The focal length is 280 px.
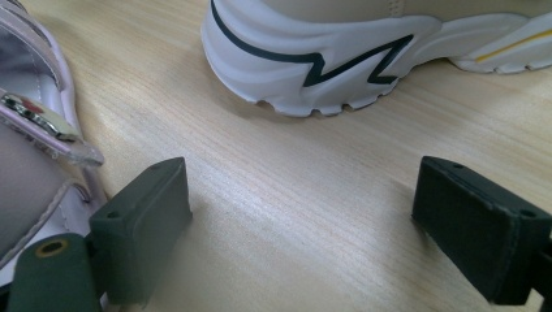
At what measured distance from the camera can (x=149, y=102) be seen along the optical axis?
0.418ft

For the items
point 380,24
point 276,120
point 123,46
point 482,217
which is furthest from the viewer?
point 123,46

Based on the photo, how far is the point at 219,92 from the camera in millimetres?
129

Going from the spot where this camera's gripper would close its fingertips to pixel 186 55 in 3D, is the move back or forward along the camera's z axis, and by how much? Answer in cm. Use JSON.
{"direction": "forward", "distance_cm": 2.7}

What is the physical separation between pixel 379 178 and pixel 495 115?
0.202ft

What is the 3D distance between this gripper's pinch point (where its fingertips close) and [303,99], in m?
0.029

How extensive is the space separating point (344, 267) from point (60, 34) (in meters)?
0.179

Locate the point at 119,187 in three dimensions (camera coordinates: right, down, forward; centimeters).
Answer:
(-6.1, 1.3, 10.9)

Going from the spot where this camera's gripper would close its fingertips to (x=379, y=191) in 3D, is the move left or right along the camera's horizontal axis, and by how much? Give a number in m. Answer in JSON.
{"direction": "right", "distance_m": 0.030}

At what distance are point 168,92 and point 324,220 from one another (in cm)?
8.9

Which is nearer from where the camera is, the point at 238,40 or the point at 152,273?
the point at 152,273

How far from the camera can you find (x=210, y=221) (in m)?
0.102

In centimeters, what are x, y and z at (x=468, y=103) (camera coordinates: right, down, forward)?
(8.5, -2.3, 12.4)

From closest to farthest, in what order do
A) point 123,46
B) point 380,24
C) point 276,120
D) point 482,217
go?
point 482,217 < point 380,24 < point 276,120 < point 123,46

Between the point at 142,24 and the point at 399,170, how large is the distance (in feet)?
0.487

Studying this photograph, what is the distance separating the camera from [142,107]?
12.6 cm

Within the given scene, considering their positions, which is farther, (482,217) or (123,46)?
(123,46)

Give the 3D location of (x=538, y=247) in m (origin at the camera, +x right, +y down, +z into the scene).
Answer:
(0.054, 0.019, 0.057)

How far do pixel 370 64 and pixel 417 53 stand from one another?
2.5 centimetres

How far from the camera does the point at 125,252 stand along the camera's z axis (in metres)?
0.060

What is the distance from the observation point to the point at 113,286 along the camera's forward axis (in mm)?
62

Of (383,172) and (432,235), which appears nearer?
(432,235)

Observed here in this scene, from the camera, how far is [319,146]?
115 mm

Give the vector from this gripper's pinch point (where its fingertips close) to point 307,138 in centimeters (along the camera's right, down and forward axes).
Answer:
(0.5, -1.4, 0.5)

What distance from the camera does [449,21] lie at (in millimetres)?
105

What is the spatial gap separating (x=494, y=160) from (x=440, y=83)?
0.041 m

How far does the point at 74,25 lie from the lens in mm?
152
